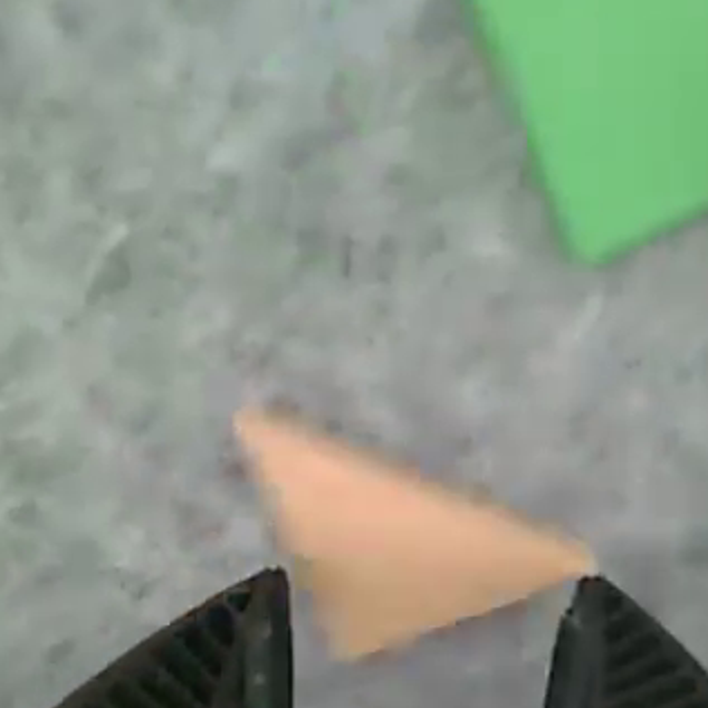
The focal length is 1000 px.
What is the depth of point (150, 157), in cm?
11.1
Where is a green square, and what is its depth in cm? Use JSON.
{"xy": [689, 54], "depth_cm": 9.8}
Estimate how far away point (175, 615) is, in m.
0.135
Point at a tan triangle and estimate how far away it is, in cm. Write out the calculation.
Pixel: (400, 557)
Endpoints: (347, 655), (422, 479)
Span in the image = sqrt((422 - 347)^2 + (655 - 479)^2) = 191 px
True span ≈ 2.4 cm
Depth = focal length * true span / span in the image = 1000 * 2.4 / 191 = 12.6 cm
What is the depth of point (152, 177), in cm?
11.2
